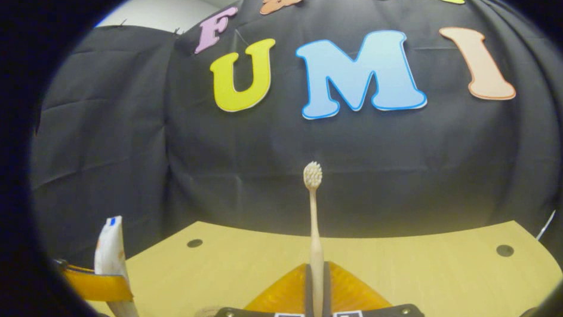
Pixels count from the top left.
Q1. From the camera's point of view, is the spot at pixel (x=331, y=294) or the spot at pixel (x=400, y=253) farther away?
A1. Comparing the spot at pixel (x=331, y=294) and the spot at pixel (x=400, y=253), the more distant object is the spot at pixel (x=400, y=253).

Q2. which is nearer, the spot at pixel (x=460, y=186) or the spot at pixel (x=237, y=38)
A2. Comparing the spot at pixel (x=460, y=186) with the spot at pixel (x=237, y=38), the nearer to the camera is the spot at pixel (x=460, y=186).

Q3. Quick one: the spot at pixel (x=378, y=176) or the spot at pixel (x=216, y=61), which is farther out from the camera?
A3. Of the spot at pixel (x=216, y=61) and the spot at pixel (x=378, y=176), the more remote from the camera is the spot at pixel (x=216, y=61).

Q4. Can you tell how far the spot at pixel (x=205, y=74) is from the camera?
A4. The spot at pixel (x=205, y=74) has a depth from the camera of 74.5 cm.

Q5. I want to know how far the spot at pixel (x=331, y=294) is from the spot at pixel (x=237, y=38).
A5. The distance separating the spot at pixel (x=331, y=294) and the spot at pixel (x=237, y=38) is roughly 92.0 cm.

